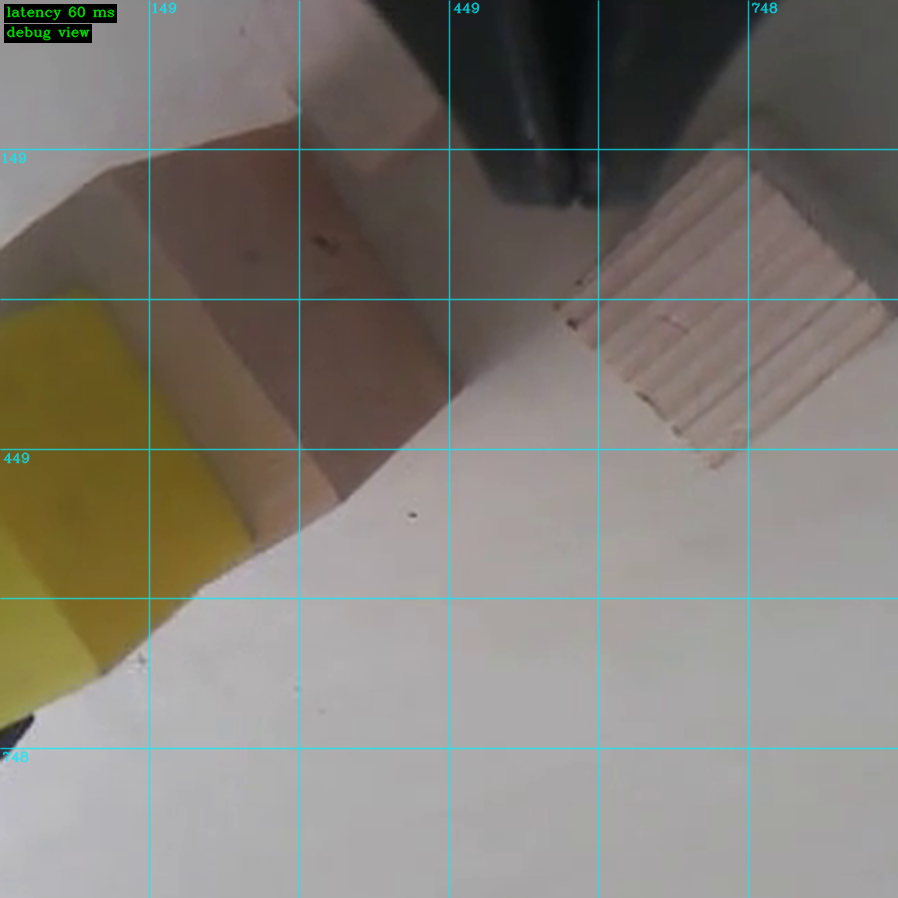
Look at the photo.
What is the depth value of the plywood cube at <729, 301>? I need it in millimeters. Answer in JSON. {"result_mm": 268}
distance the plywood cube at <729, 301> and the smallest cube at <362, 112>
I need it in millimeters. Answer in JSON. {"result_mm": 87}
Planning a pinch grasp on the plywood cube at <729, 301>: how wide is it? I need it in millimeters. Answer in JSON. {"result_mm": 57}
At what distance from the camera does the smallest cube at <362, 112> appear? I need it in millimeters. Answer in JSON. {"result_mm": 286}
